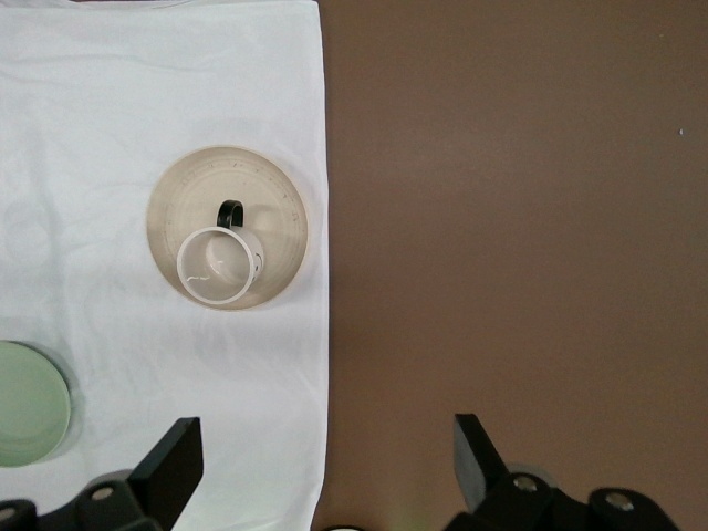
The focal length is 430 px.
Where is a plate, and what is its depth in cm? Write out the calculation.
Pixel: (176, 206)
Opposite edges: (168, 169), (286, 287)
Apparent span = √((286 − 168)² + (287 − 169)²) = 167 px
Actual span ≈ 22.9 cm
Depth = focal length × actual span / apparent span = 430 × 22.9 / 167 = 59.0 cm
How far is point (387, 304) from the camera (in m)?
0.614
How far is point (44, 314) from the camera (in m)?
0.635
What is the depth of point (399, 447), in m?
0.645
